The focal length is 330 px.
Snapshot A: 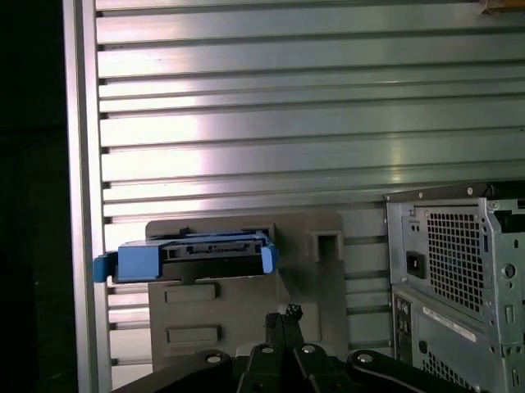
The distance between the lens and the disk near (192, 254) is 8.4 inches.
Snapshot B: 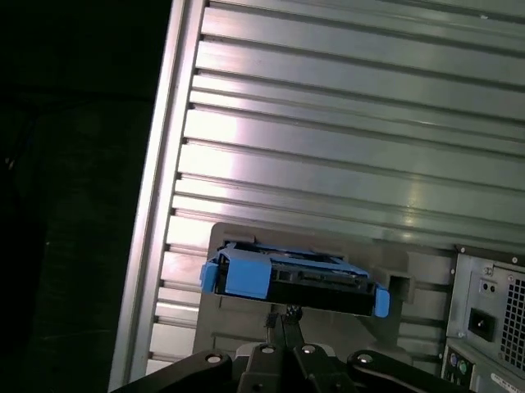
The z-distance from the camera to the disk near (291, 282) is 8.0 inches.
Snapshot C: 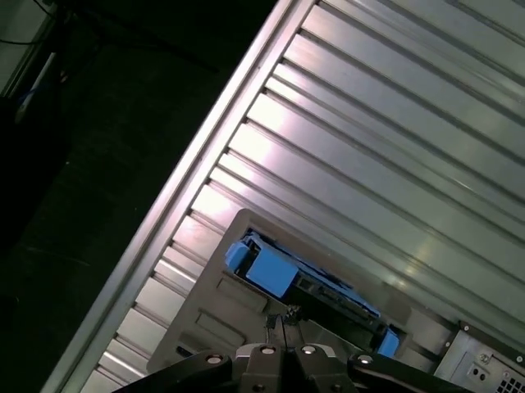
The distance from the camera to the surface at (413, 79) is 14.1 inches.
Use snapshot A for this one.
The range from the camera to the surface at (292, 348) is 4.9 inches.
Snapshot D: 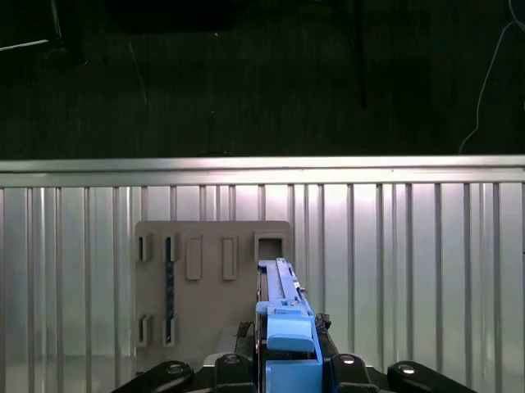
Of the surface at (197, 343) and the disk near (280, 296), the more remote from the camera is the surface at (197, 343).
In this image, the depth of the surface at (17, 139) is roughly 50.6 inches.
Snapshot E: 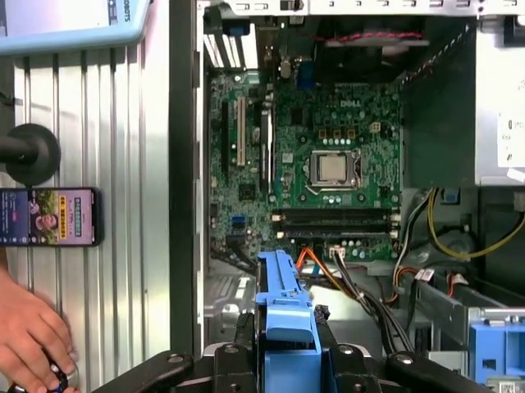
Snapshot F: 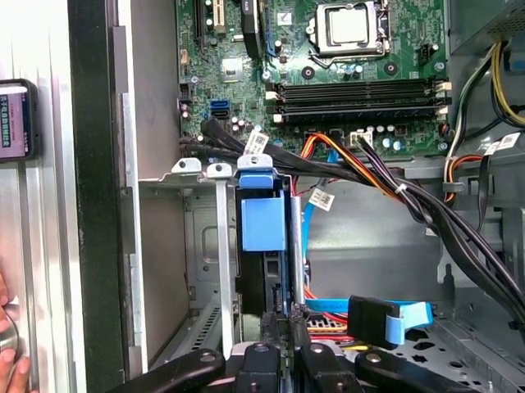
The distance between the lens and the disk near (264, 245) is 6.3 inches.
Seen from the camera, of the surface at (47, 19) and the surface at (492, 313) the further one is the surface at (47, 19).
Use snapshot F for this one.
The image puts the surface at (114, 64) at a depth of 5.9 inches.
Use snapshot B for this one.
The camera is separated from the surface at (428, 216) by 14.3 inches.
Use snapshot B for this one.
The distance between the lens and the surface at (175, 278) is 14.0 inches.
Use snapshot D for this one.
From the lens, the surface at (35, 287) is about 17.2 inches away.
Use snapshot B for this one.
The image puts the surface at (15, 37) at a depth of 47.1 inches.
